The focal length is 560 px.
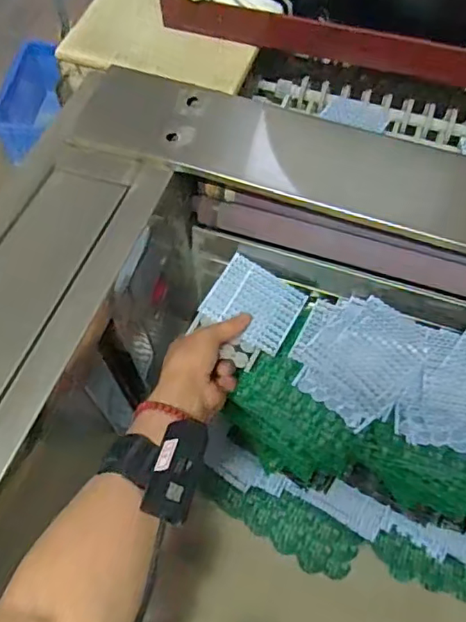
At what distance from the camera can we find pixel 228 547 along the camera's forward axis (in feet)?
3.56

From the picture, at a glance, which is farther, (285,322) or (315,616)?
(315,616)

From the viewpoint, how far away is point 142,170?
1.655ft

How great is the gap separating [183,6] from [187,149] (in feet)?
0.55

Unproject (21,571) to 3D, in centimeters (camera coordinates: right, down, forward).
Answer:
(-13.5, 16.6, 35.9)

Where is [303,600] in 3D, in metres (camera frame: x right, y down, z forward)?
(0.132, 0.543, 1.050)

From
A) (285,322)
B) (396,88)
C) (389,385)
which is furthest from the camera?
(396,88)

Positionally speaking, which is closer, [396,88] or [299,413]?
[299,413]

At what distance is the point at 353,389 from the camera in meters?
0.54

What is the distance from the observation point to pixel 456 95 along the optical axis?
63.3cm

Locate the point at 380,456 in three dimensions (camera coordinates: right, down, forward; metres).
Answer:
(0.141, 0.138, 0.531)

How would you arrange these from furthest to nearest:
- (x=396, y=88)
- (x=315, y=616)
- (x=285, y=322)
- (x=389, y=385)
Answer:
1. (x=315, y=616)
2. (x=396, y=88)
3. (x=285, y=322)
4. (x=389, y=385)

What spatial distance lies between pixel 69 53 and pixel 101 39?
0.143ft

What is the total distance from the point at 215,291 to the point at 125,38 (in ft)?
0.93

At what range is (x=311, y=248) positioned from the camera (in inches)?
22.90

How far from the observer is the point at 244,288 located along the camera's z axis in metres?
0.58

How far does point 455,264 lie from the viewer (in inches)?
21.49

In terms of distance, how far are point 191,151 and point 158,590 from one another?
1.929ft

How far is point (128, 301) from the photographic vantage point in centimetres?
51.1

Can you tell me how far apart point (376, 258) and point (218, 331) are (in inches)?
7.06

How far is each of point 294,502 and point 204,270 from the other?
278 millimetres

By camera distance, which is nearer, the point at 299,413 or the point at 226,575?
the point at 299,413

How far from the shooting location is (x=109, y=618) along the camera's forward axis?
1.148ft
